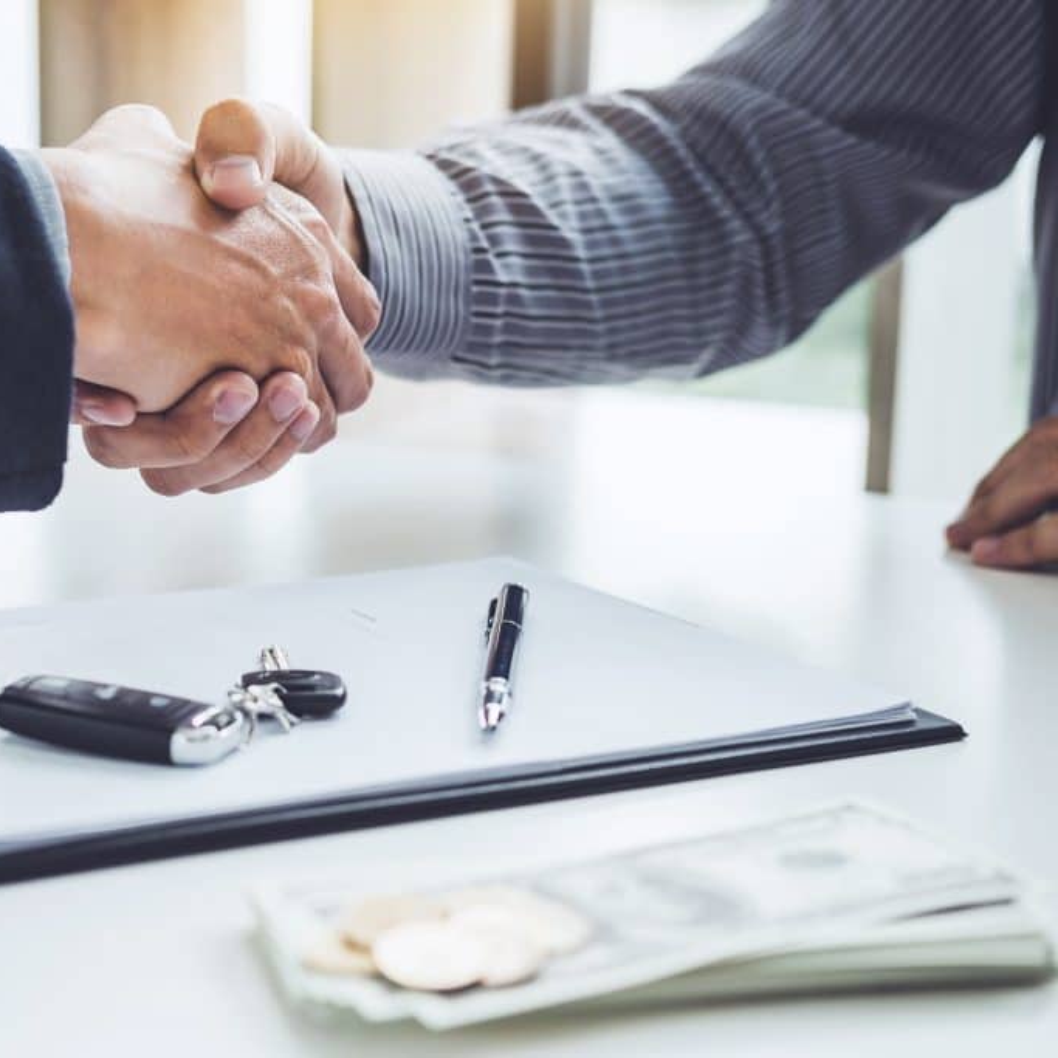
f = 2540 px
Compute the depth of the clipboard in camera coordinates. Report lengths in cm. 56.8 cm
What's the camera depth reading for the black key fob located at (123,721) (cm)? 59.4 cm
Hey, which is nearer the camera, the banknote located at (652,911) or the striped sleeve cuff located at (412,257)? the banknote
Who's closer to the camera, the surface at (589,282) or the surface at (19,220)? the surface at (19,220)
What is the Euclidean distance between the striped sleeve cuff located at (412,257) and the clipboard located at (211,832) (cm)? 44.5 cm
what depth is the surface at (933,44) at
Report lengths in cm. 106.0 cm
